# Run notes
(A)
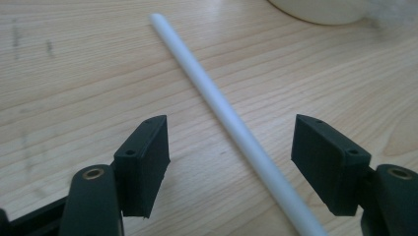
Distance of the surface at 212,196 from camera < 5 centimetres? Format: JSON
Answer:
{"result": false}
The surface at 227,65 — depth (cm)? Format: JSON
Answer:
{"result_cm": 17.2}
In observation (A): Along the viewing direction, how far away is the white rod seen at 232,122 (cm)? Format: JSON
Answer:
{"result_cm": 14.5}
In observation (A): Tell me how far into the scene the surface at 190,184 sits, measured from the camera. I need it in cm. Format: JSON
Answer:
{"result_cm": 12.9}
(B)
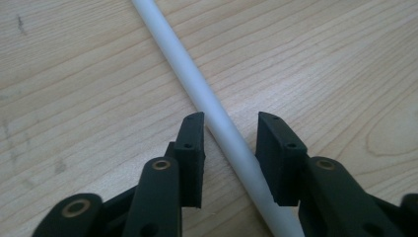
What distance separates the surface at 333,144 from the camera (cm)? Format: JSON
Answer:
{"result_cm": 12.1}
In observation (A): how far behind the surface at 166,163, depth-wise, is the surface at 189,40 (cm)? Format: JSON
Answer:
{"result_cm": 7.4}
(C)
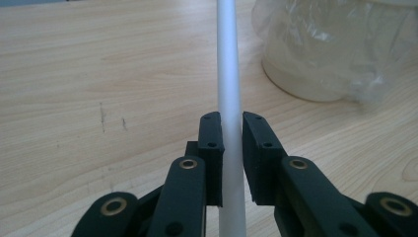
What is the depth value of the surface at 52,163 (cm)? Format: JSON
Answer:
{"result_cm": 19.8}
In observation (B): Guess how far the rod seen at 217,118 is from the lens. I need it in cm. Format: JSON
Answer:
{"result_cm": 10.6}
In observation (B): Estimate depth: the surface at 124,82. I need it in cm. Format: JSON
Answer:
{"result_cm": 12.8}
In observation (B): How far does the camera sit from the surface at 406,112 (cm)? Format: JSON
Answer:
{"result_cm": 12.7}
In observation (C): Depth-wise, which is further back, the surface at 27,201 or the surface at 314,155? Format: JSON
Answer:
{"result": "surface at 314,155"}
